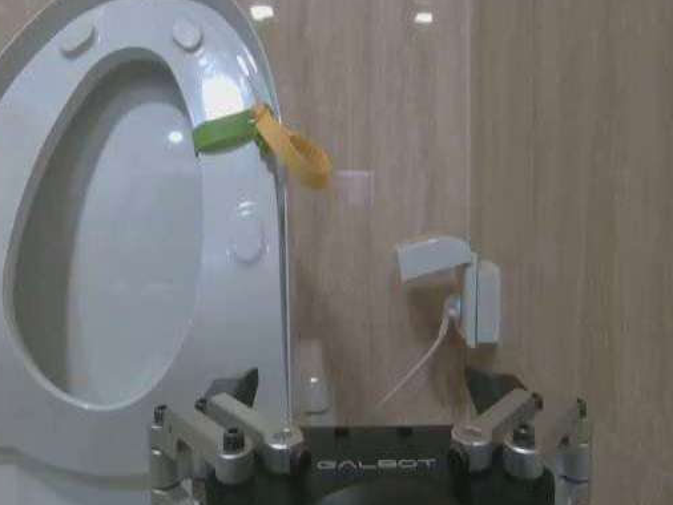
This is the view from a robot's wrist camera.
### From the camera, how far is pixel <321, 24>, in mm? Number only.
600

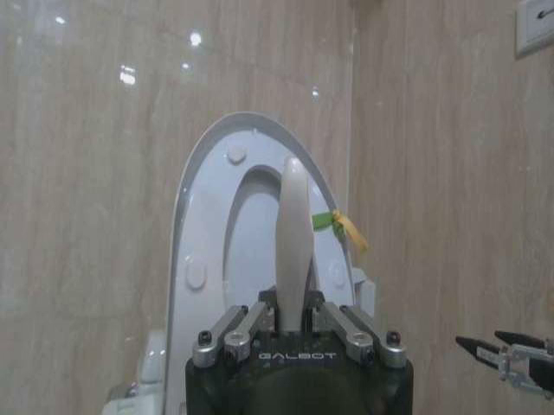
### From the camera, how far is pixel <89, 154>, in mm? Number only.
729

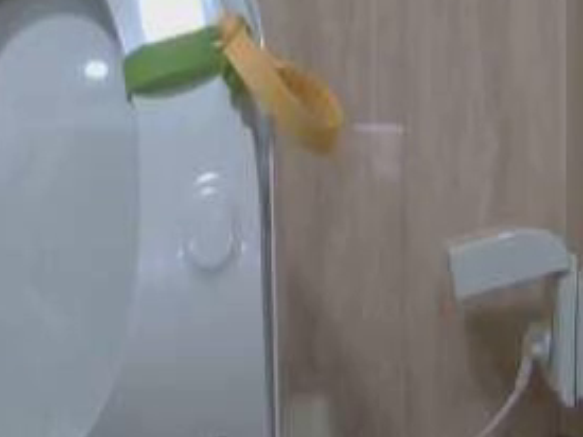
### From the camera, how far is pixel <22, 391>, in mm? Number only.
516

